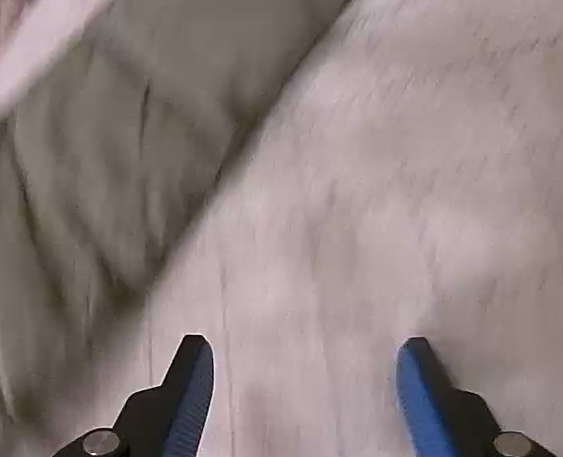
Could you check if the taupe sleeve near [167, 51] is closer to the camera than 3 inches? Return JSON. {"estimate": false}
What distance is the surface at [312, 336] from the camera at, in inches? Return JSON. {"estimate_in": 5.4}
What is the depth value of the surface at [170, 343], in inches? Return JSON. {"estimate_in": 6.4}
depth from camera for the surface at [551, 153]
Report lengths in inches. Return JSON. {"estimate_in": 4.5}
